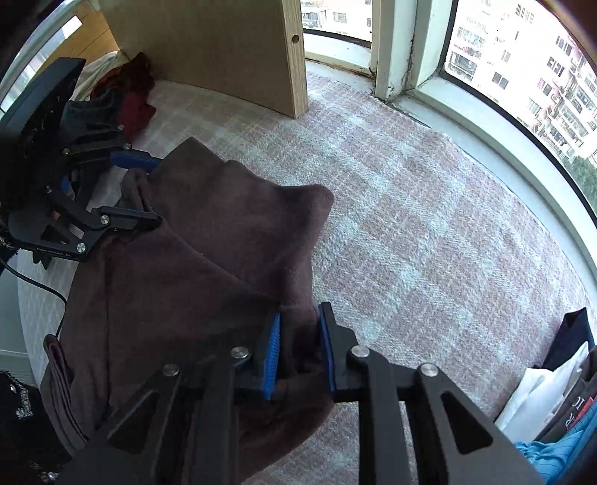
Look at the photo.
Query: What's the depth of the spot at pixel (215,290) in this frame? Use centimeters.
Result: I'd estimate 12.9 cm.
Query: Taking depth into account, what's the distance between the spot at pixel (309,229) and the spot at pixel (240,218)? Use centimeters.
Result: approx 4.6 cm
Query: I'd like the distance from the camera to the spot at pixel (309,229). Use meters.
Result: Roughly 0.132 m from the viewpoint.
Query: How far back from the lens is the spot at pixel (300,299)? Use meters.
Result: I'd estimate 0.114 m.
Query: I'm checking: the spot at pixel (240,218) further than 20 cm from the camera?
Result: Nope
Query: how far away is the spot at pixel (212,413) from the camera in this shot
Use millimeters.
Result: About 47 mm.
